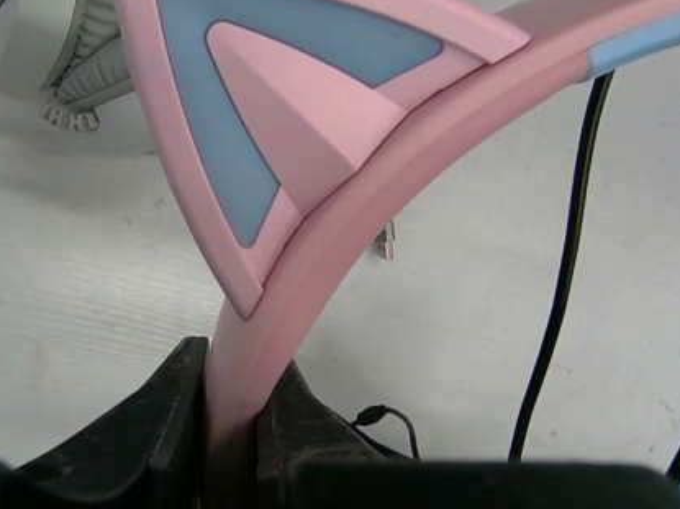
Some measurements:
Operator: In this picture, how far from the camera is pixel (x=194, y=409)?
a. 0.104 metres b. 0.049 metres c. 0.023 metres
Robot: a
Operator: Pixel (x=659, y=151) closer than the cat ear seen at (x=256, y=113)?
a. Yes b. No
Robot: b
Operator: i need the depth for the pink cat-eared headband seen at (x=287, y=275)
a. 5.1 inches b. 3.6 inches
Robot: b
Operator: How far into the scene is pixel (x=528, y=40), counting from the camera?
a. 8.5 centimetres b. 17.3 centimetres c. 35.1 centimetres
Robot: a
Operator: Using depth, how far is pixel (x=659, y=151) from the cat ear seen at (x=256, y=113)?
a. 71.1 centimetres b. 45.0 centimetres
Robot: b
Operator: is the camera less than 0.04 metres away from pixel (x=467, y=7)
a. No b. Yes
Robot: a
